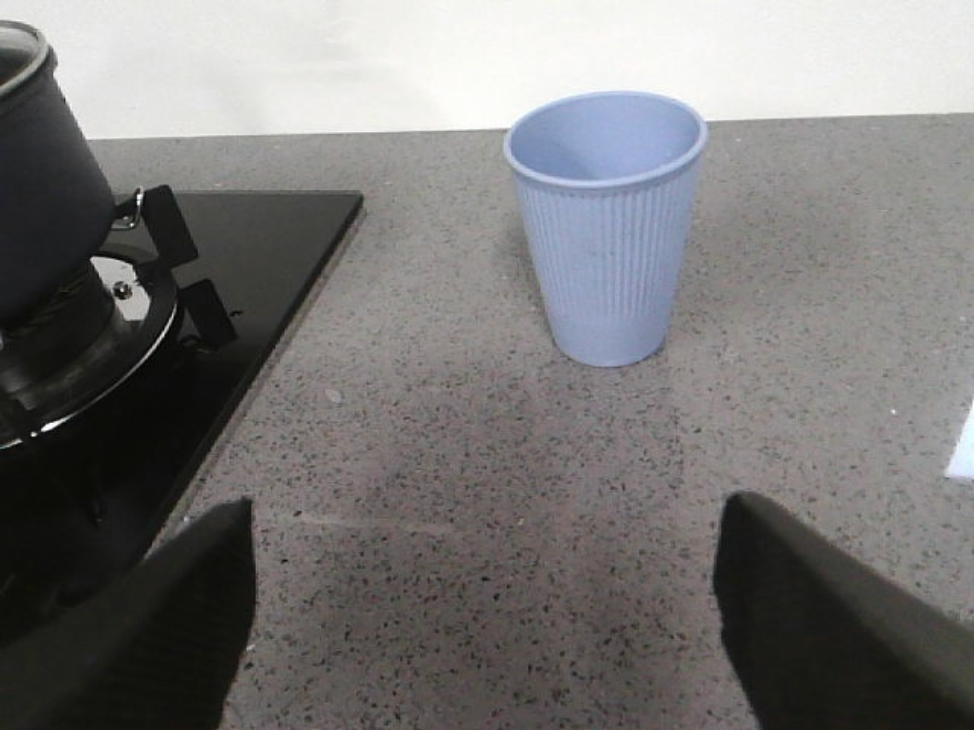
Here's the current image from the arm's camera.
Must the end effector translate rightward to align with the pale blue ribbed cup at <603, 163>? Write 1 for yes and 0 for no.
1
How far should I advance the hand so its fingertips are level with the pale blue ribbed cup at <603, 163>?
The remaining forward travel before the fingers are even with the pale blue ribbed cup at <603, 163> is 254 millimeters.
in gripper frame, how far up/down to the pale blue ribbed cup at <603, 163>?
For the arm to point straight at the pale blue ribbed cup at <603, 163>, its up/down shift in the end effector's frame is 30 millimeters up.
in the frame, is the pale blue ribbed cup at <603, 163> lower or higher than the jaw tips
In the frame, the pale blue ribbed cup at <603, 163> appears higher than the jaw tips.
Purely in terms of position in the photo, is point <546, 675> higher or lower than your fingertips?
Point <546, 675> is lower in the photo.
